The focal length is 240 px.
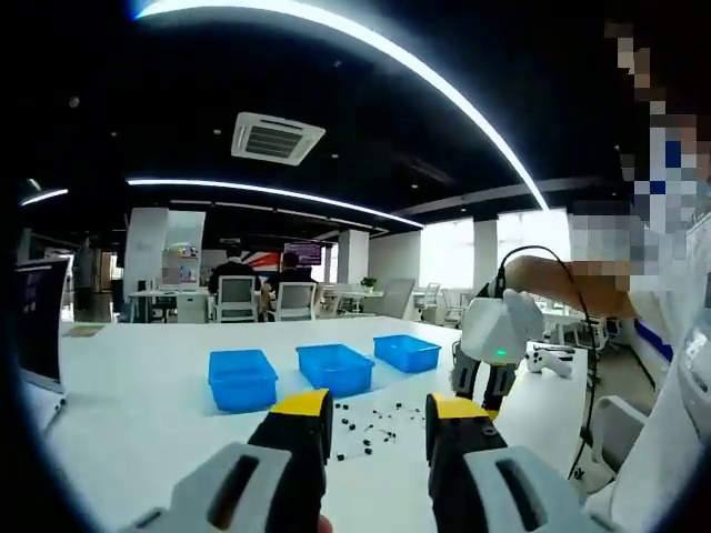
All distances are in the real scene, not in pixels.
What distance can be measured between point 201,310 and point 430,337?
2.87 m

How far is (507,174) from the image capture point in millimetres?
2992

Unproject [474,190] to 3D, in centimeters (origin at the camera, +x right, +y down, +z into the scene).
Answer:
(187.6, -176.1, 373.4)

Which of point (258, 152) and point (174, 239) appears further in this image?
point (174, 239)

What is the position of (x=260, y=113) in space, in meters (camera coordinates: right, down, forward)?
(-1.045, -1.625, 1.568)

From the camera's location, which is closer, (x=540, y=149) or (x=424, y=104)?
(x=424, y=104)

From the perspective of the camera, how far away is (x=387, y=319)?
53.92 inches

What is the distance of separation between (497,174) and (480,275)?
2.08 metres

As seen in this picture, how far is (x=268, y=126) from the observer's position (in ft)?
5.79

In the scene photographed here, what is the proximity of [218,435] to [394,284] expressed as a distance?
1802 mm

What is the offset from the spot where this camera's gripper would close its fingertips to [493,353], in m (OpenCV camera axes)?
(0.121, 0.015, 0.077)

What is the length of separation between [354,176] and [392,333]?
3.13 meters

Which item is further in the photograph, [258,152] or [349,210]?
[349,210]

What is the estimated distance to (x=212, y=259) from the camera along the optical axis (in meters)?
4.36

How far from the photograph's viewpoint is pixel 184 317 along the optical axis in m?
2.28

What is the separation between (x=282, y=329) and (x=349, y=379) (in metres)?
0.62

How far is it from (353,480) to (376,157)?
130.94 inches

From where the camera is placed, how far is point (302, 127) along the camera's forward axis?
6.160 ft

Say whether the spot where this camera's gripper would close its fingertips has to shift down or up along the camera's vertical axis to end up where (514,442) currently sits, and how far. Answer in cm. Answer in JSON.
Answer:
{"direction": "down", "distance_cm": 17.4}

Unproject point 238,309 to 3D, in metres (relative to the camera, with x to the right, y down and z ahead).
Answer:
(-1.526, 0.253, 2.370)

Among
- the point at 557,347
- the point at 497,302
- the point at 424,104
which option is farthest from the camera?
the point at 424,104

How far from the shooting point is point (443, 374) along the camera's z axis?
1.734 ft

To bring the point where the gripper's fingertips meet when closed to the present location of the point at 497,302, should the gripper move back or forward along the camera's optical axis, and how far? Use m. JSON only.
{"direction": "forward", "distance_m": 0.092}

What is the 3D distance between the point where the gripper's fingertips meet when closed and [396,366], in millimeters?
485

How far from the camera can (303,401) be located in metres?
0.10

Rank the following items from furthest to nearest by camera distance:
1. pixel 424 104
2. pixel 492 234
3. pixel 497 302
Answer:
1. pixel 492 234
2. pixel 424 104
3. pixel 497 302

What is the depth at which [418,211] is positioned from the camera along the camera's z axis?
15.410ft
